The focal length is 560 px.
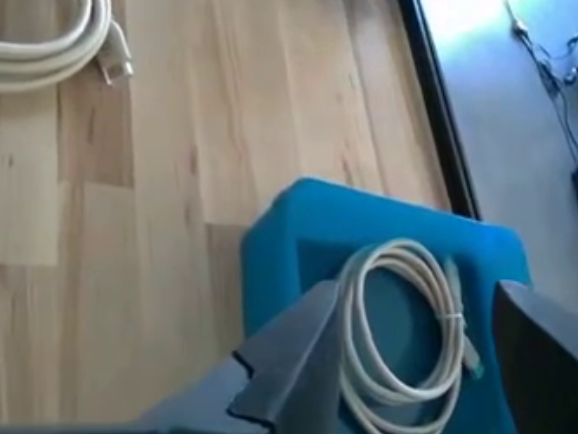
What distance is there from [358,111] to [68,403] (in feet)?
1.121

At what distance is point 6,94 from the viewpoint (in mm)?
333

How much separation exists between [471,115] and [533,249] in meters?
0.639

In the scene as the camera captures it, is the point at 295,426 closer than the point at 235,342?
Yes

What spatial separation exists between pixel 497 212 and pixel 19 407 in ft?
7.131

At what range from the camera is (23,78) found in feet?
1.054

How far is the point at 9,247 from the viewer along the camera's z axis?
0.306 meters

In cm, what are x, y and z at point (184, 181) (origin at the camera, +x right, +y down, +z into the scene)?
(-6.6, -2.4, 38.2)

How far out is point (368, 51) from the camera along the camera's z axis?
22.26 inches

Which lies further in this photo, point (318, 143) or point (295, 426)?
point (318, 143)

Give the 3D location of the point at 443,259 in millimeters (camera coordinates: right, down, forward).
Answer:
(136, 37, 480)

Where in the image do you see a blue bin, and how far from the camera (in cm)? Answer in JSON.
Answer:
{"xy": [283, 247], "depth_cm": 33.4}

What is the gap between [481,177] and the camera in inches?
87.95

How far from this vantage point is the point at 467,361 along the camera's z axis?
1.526 ft

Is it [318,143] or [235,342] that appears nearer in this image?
[235,342]

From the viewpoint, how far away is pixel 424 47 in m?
0.613

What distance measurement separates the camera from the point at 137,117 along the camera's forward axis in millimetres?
379

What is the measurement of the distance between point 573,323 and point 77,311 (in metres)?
0.282

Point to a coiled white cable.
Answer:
[403, 334]
